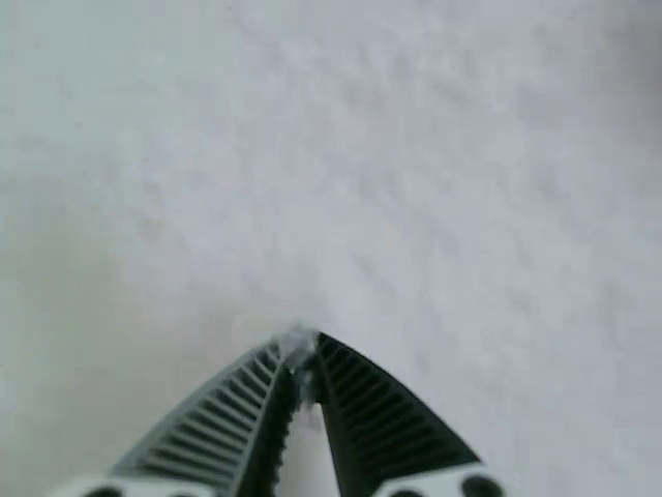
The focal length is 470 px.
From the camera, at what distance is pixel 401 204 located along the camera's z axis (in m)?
0.149

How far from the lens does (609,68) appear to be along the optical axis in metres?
0.149

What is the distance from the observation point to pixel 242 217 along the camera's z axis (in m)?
0.156

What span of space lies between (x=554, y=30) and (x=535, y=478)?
0.454 feet

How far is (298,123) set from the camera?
0.161 metres

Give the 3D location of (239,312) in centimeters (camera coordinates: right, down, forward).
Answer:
(-3.0, 2.0, 14.9)

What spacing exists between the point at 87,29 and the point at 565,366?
0.207 meters

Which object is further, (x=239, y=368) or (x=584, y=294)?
(x=584, y=294)

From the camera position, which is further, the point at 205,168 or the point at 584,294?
the point at 205,168

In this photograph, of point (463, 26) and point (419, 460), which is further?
point (463, 26)

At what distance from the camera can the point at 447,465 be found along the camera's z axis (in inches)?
3.24

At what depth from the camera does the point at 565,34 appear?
0.504 feet

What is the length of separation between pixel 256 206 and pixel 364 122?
46mm

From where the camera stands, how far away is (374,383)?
105 millimetres

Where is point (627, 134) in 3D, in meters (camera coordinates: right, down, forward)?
(0.091, -0.035, 0.144)

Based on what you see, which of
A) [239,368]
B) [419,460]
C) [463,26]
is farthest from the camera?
[463,26]

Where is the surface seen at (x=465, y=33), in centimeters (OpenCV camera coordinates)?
(4.5, -7.3, 15.9)

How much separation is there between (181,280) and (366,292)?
0.061m

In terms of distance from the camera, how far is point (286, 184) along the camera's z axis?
0.156 m

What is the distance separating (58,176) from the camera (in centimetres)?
17.0

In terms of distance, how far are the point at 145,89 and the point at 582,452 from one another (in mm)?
184

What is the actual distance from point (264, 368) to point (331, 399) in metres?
0.019

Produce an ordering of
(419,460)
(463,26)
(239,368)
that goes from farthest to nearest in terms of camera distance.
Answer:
1. (463,26)
2. (239,368)
3. (419,460)
